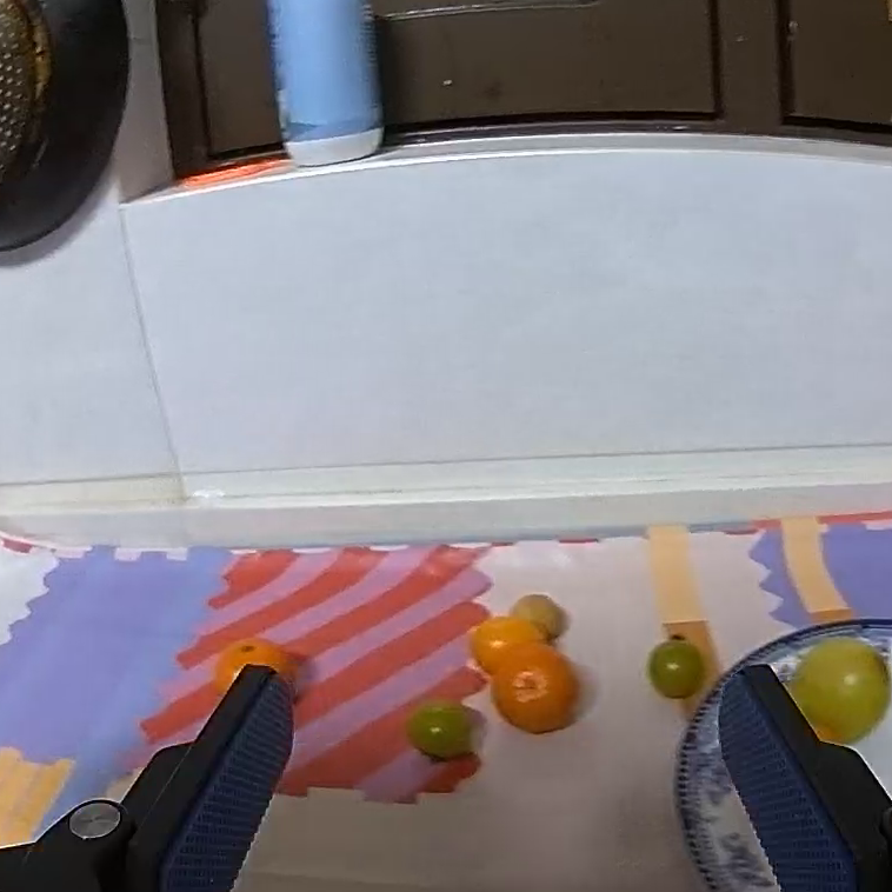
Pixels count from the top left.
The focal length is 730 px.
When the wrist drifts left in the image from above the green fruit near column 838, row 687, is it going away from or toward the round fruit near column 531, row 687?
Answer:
Toward.
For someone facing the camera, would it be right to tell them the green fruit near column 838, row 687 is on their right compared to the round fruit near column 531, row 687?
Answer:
No.
